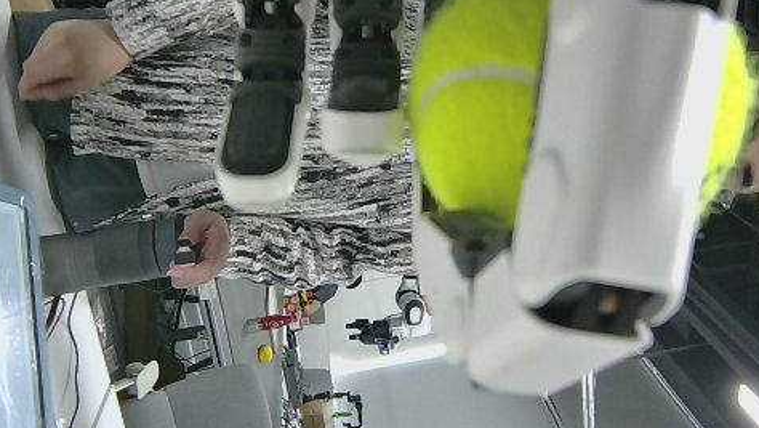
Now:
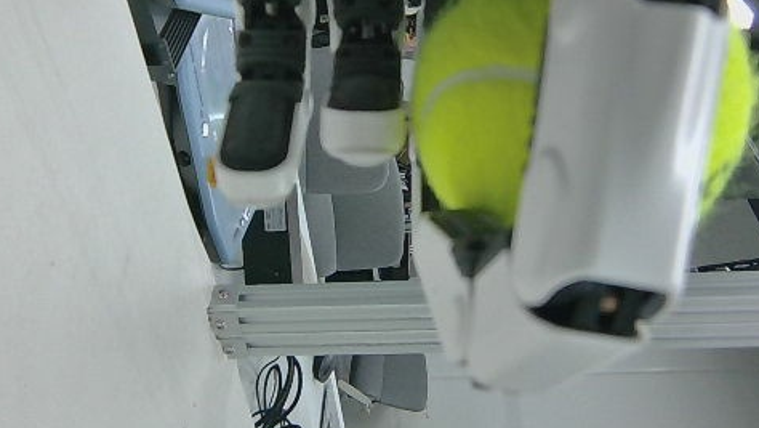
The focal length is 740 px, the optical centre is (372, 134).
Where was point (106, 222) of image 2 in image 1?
out of view
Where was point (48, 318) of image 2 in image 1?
out of view
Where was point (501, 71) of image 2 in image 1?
moved
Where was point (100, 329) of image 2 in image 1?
out of view
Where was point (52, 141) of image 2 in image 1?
out of view
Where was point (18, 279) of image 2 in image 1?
out of view
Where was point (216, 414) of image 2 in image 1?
out of view
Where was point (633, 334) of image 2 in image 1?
on the gripper
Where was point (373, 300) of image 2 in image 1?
out of view
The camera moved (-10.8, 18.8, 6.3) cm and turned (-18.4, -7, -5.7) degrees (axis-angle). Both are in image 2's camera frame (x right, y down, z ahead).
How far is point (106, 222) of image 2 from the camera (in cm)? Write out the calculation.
Match in image 1: out of view, so can't triangulate
Depth ≈ 45.9 cm
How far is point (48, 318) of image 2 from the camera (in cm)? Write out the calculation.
Match in image 1: out of view, so can't triangulate
Depth ≈ 38.9 cm
